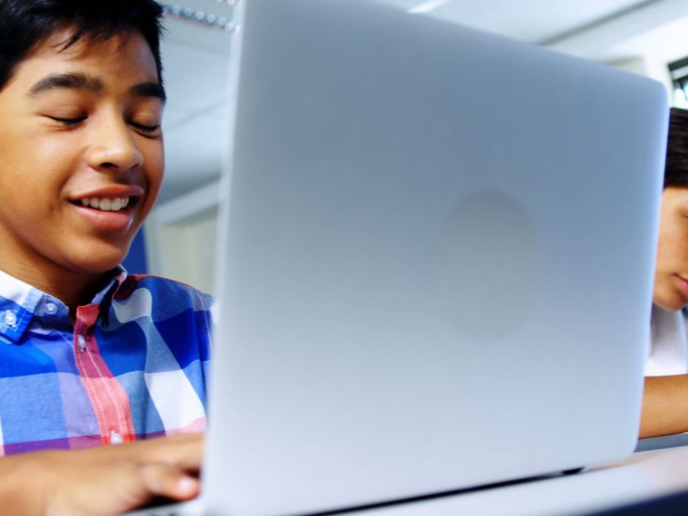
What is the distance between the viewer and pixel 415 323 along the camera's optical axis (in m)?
0.44

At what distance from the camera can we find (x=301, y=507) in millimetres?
414

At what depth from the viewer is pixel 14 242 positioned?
36.1 inches

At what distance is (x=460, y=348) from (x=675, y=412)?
21.9 inches

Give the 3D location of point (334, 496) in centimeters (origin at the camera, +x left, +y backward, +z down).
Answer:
(0, -43, 12)

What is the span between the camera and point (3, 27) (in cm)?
90

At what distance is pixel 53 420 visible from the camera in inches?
33.3

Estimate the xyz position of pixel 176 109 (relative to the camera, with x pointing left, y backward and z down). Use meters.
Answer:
(0.95, -4.73, -0.84)

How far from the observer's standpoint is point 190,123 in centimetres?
495

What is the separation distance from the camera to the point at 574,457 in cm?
54

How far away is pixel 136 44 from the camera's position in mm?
915

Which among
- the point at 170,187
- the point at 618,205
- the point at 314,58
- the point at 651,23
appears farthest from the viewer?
the point at 170,187

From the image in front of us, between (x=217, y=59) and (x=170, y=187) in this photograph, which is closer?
(x=217, y=59)

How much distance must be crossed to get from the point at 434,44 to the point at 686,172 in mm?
1135

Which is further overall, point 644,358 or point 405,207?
point 644,358

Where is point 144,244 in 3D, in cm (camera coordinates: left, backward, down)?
(136, -570, -9)

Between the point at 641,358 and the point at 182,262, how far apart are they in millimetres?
6385

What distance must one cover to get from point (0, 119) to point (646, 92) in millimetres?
658

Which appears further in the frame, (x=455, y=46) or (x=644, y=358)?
(x=644, y=358)

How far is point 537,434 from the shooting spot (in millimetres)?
507

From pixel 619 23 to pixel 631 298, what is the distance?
4032mm

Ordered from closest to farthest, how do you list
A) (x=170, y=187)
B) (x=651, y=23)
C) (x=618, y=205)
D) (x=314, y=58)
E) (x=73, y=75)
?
1. (x=314, y=58)
2. (x=618, y=205)
3. (x=73, y=75)
4. (x=651, y=23)
5. (x=170, y=187)
